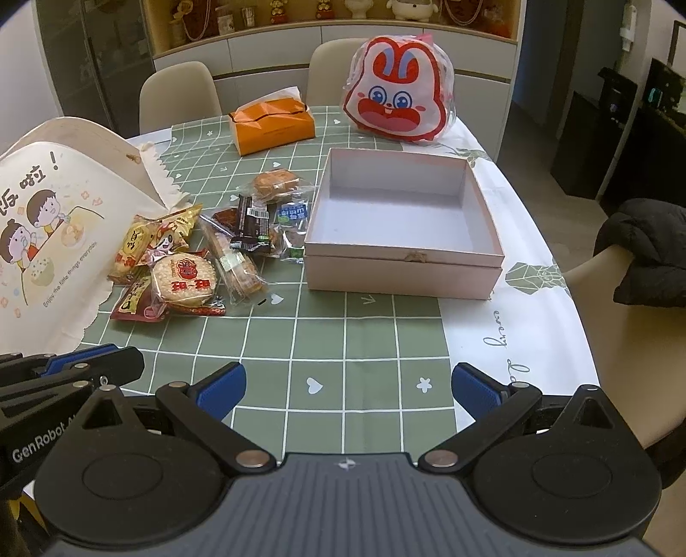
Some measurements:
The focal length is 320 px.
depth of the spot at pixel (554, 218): 165 cm
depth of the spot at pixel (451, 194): 44 cm
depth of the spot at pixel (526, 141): 231 cm
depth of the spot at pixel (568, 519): 3 cm
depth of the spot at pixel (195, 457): 5 cm
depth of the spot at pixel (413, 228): 41 cm
